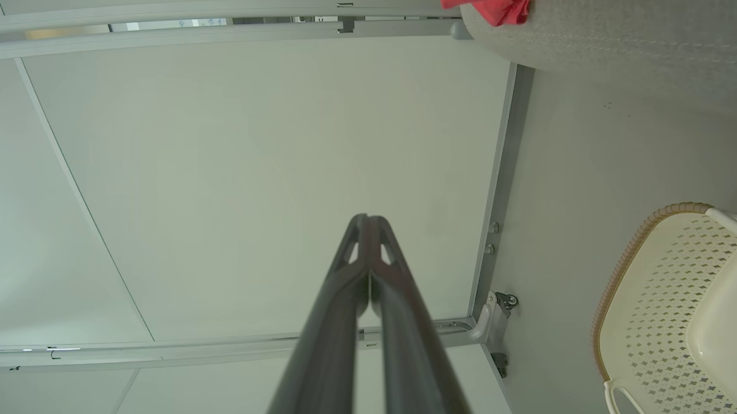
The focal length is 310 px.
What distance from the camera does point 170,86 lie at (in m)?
0.706

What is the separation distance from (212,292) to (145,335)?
338 millimetres

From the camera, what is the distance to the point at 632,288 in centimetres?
40.9

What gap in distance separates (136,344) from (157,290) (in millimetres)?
291

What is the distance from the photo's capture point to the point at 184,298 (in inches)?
39.51

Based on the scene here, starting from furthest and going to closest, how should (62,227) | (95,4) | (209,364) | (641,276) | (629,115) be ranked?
(209,364), (62,227), (95,4), (629,115), (641,276)

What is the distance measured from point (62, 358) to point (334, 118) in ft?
4.148

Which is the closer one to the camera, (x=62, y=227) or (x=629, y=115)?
(x=629, y=115)

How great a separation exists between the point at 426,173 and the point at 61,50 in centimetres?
93.7

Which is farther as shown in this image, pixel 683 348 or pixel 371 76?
pixel 371 76

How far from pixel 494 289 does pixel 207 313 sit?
3.248 feet

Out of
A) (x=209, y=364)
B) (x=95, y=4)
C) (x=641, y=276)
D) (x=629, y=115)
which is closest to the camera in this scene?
(x=641, y=276)

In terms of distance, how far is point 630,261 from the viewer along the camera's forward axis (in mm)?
392

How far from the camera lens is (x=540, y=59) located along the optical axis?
29.9 cm

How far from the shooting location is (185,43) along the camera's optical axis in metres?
0.668

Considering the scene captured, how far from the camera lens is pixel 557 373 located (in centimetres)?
78.2

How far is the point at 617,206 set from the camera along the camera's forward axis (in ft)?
1.903

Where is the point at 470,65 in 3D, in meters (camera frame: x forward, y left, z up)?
(0.751, -0.248, 0.345)

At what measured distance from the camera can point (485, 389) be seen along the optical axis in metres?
0.909

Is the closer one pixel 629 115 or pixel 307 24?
pixel 629 115

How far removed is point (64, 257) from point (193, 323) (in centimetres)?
44.2

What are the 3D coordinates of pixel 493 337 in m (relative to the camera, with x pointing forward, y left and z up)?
(1.041, -0.413, -0.432)

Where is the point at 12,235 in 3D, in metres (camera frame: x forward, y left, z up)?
(0.841, 1.063, -0.085)
